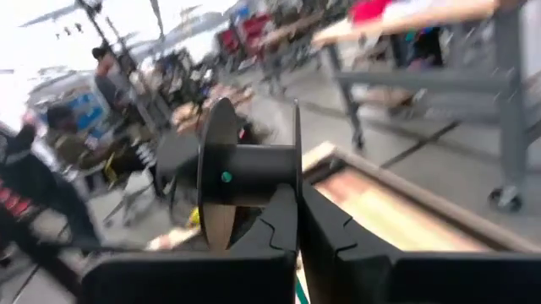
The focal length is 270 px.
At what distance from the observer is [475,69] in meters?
1.18

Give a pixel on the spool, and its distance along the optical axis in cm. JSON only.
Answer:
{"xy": [224, 165], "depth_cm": 12.0}

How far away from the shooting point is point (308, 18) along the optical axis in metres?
4.60

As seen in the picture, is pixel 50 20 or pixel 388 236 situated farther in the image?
pixel 50 20

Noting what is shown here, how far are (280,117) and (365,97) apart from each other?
67.69 inches

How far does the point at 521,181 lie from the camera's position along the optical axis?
3.927 feet

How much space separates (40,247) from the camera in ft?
1.84

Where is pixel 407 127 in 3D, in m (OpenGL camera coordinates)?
(1.212, 0.188, -2.383)

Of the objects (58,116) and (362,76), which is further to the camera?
(58,116)

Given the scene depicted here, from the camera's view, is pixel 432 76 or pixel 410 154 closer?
pixel 432 76

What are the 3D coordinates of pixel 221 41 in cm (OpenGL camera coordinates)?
(-83.1, 183.9, -465.1)

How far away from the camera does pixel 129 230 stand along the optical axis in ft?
7.83

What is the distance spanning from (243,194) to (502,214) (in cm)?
168.9

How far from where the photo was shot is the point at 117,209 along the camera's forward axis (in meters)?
2.75

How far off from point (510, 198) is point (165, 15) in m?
4.69

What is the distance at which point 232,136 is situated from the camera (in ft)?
0.45

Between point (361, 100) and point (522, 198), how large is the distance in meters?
1.16

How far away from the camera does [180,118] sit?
2238mm
